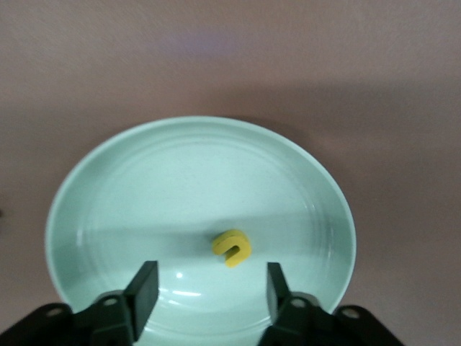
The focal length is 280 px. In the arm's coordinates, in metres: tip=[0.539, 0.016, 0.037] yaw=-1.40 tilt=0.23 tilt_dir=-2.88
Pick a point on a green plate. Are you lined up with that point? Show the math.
Green plate: at (171, 183)
Going straight down, the gripper lands at: (215, 244)
Error right in the picture ≈ -0.027 m
Error up in the picture ≈ 0.044 m
Picture right, in the arm's axes = (cos(yaw), sin(yaw)) = (cos(-1.40), sin(-1.40)) = (0.170, -0.985)
Picture up, in the arm's axes = (-sin(yaw), cos(yaw)) = (0.985, 0.170)
Move = error right × picture right + error up × picture up = -0.027 × (0.170, -0.985) + 0.044 × (0.985, 0.170) = (0.039, 0.034) m
New position = tip + move = (0.539, 0.016) + (0.039, 0.034) = (0.578, 0.050) m
Distance to move = √(0.039² + 0.034²) = 0.052 m
Lined up (within 0.02 m)? 0.052 ≥ 0.02, so no
